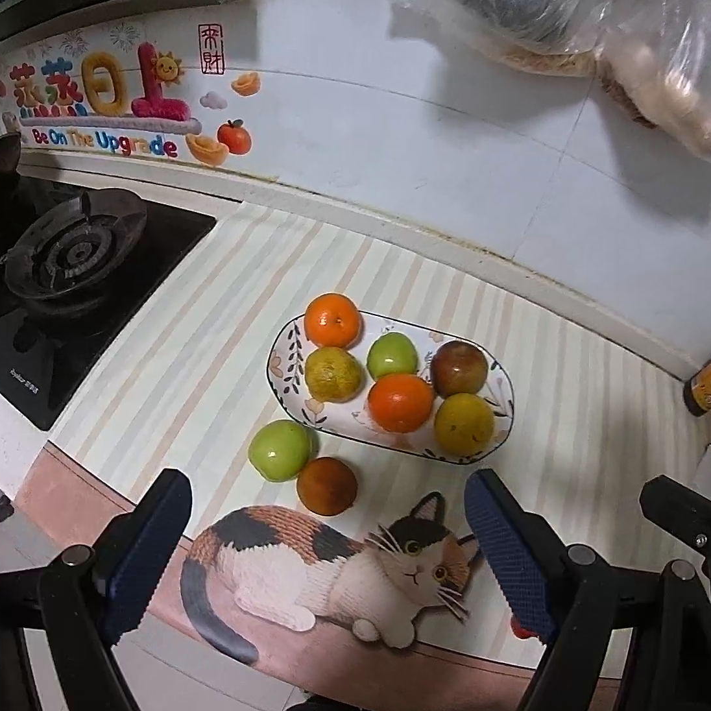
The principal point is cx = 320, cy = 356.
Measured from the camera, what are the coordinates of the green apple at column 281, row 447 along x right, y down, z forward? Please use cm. [-4.0, 7.6, 35.1]
